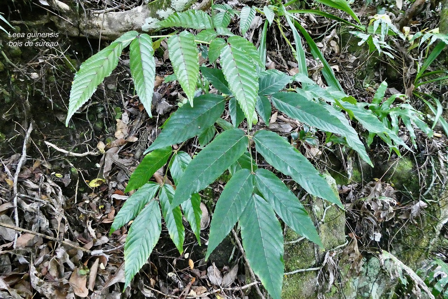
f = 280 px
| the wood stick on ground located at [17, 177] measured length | 25.2 centimetres. |
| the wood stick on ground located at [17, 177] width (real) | 0.7 centimetres. |
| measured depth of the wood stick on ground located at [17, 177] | 53.8 centimetres. |
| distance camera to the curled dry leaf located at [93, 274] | 51.8 centimetres. |
